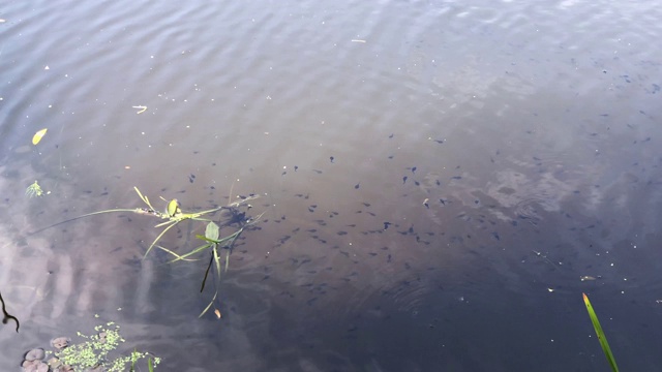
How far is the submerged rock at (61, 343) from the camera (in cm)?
312.9
